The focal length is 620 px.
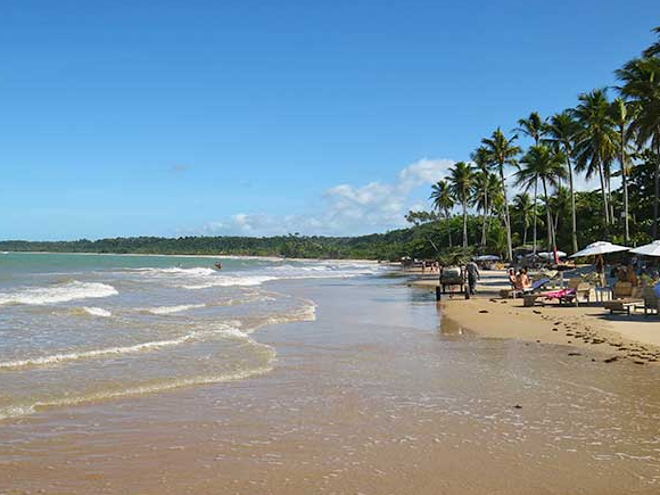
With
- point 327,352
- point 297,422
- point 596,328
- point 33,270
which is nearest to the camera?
point 297,422

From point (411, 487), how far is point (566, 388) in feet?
14.0

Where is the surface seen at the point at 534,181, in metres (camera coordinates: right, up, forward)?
(16.11, 5.21, 49.19)

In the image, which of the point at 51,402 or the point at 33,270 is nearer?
the point at 51,402

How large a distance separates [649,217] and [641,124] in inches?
499

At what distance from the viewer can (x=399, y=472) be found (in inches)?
214

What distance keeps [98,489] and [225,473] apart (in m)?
1.05

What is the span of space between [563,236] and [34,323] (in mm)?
51450

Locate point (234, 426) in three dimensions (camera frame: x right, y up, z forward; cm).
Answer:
(-106, -199, 693)

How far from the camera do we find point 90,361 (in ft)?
36.1

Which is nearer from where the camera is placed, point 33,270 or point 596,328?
point 596,328

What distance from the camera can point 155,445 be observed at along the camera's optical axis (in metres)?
6.27

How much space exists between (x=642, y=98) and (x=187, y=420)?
31.6 metres

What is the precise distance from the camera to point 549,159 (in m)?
45.9

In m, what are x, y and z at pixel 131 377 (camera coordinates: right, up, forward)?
(-3.08, -2.01, 9.65)

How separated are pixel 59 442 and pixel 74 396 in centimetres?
209

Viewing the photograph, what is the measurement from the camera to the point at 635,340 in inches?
487

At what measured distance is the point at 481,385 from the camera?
29.0 feet

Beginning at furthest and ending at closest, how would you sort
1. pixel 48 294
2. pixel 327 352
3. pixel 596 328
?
pixel 48 294, pixel 596 328, pixel 327 352

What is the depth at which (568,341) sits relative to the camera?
503 inches

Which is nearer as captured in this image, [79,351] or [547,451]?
[547,451]

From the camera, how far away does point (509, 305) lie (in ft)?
69.1

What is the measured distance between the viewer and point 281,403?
7.95 metres
